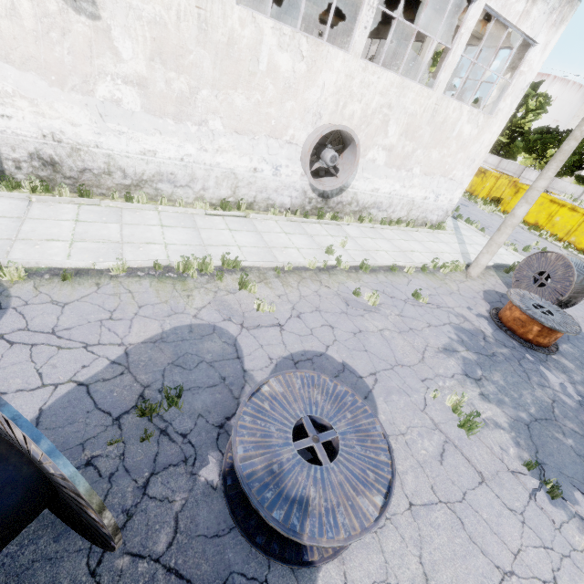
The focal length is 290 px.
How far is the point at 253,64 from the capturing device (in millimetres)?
8273

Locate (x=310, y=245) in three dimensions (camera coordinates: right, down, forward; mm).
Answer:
(645, -1589, 10070)

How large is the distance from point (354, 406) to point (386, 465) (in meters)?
0.81

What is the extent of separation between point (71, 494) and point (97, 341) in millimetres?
3214

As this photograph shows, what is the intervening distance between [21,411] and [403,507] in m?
5.34

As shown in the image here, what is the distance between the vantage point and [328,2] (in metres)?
22.8

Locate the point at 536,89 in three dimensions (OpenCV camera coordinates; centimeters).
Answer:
(2685, -2224, 3212)

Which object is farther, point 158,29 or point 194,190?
point 194,190

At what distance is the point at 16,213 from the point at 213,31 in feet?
21.9

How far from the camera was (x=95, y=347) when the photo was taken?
4.81 meters

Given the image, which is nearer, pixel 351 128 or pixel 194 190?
pixel 194 190

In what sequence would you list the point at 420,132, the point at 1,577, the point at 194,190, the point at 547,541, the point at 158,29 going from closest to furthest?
1. the point at 1,577
2. the point at 547,541
3. the point at 158,29
4. the point at 194,190
5. the point at 420,132

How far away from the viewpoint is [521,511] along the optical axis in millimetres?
4578

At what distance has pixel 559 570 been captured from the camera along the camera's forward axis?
405cm

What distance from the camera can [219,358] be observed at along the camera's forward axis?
5316 millimetres

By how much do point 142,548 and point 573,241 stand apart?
30411 mm

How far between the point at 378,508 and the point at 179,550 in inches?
87.2

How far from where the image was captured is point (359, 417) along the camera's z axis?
4074 mm

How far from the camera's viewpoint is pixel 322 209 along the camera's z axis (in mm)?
12430

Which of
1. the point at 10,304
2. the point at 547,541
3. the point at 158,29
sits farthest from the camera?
the point at 158,29

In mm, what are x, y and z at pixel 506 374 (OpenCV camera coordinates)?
(5376, 2066, 7305)

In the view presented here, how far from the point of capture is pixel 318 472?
335 cm

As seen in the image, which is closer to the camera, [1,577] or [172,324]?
[1,577]
